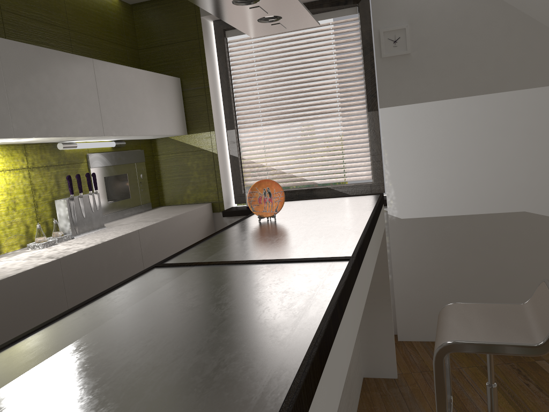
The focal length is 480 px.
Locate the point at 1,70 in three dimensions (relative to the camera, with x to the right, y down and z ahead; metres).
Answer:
(-1.17, -0.58, 2.04)

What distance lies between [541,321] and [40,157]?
8.36 feet

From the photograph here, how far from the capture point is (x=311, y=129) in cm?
364

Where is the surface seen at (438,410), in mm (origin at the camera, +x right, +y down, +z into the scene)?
(587, 729, 1699)

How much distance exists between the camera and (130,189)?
11.4 feet

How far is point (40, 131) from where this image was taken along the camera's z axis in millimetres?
2232

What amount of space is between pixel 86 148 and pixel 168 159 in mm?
855

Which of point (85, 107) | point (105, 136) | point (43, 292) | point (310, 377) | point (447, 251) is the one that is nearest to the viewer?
point (310, 377)

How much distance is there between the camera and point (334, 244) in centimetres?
159

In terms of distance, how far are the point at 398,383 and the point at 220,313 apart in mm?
2149

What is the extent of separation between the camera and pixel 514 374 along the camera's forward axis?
279 cm

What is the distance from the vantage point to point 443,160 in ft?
10.3

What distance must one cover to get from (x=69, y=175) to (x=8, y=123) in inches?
24.6

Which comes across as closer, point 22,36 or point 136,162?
point 22,36

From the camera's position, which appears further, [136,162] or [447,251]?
[136,162]

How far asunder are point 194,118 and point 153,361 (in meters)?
3.03

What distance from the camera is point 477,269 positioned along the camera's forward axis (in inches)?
125

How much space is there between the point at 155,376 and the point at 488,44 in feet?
9.70

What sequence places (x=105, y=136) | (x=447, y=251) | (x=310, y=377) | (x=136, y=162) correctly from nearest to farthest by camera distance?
(x=310, y=377), (x=105, y=136), (x=447, y=251), (x=136, y=162)

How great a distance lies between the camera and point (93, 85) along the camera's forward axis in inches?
104

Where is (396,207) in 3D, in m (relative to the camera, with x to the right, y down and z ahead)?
(0.84, 0.01, 3.26)

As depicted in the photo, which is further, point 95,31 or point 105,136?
point 95,31

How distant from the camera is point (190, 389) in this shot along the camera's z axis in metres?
0.71
